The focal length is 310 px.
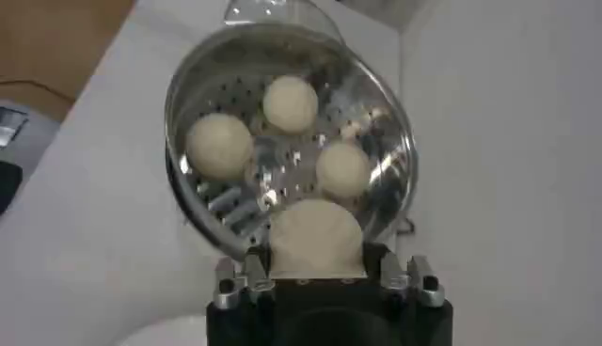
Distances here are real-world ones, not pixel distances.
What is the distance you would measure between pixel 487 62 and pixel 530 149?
173mm

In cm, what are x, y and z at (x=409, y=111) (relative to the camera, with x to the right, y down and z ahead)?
(22.9, -14.2, 65.9)

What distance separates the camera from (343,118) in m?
0.456

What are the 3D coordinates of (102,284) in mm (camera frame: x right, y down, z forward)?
(-267, 142, 403)

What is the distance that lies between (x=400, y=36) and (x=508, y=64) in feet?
1.505

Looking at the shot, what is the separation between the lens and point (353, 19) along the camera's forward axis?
796 mm

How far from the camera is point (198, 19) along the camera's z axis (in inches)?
24.89

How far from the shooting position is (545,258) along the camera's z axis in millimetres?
312

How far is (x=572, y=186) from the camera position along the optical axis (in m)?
0.304

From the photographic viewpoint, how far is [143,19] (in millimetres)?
587

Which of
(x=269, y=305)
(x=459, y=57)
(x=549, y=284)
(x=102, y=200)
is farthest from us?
(x=459, y=57)

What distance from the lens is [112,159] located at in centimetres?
46.9

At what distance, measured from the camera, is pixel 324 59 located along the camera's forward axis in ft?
1.408

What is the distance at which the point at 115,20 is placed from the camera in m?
1.369

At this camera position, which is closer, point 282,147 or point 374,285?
point 374,285

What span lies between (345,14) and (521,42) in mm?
492

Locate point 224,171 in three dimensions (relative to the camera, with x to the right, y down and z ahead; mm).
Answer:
(-88, -7, 343)

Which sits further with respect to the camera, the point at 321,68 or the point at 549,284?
the point at 321,68

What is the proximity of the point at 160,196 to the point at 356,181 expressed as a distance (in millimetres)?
301

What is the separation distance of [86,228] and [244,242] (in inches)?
9.93

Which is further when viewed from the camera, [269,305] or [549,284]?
[549,284]

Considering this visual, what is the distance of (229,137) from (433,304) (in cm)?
26.5

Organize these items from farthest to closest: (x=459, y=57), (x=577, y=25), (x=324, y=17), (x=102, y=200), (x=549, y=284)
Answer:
(x=324, y=17), (x=459, y=57), (x=102, y=200), (x=577, y=25), (x=549, y=284)
